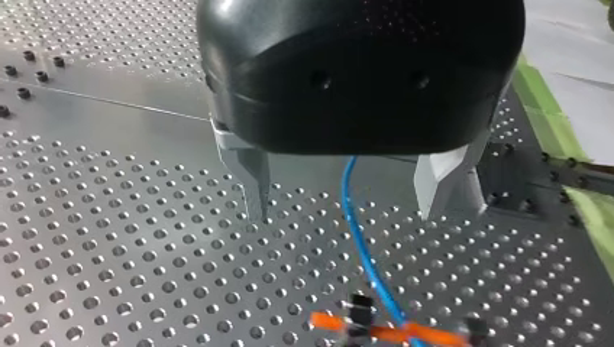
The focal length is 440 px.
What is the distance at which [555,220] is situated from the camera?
1.267ft

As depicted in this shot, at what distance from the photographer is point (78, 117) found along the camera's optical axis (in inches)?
15.15

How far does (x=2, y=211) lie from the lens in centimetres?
30.0

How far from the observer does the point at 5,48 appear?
1.455 feet

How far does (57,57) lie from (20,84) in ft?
0.169

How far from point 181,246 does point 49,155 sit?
0.459ft

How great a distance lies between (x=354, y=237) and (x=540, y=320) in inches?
5.52

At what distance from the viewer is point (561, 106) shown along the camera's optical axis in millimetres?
543

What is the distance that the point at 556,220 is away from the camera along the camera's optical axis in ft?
1.267

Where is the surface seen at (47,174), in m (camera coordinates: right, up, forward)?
(-0.199, 0.010, 0.332)

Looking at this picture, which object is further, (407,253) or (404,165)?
(404,165)

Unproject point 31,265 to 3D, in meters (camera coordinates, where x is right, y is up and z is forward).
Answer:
(-0.175, -0.049, 0.275)

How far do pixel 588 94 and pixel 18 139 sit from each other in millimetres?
648

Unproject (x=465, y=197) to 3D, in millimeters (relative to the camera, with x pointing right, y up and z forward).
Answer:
(135, -9, 388)

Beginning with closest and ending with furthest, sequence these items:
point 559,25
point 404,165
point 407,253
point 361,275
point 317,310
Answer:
point 317,310
point 361,275
point 407,253
point 404,165
point 559,25

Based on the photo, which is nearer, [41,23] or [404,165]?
[404,165]

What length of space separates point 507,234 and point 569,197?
3.90 inches

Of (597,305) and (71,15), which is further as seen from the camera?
(71,15)

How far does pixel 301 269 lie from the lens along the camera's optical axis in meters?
0.304

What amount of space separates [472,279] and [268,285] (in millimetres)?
149

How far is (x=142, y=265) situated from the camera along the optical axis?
288mm

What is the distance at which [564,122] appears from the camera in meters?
0.515

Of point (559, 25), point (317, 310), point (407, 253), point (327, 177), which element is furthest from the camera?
point (559, 25)
